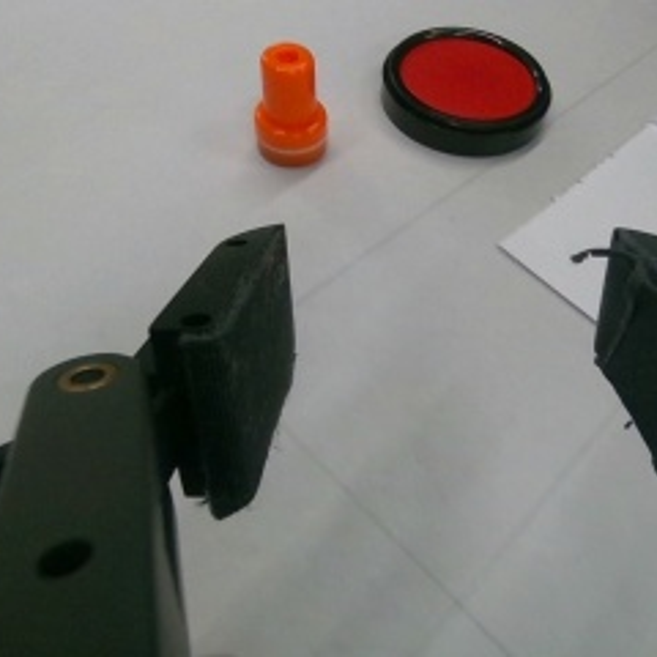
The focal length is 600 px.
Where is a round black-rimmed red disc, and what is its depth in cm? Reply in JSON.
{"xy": [466, 86], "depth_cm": 23.4}
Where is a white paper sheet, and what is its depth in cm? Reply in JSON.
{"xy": [655, 190], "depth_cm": 23.1}
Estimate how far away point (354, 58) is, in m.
0.26
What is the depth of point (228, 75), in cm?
23.9
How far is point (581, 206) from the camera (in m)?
0.22
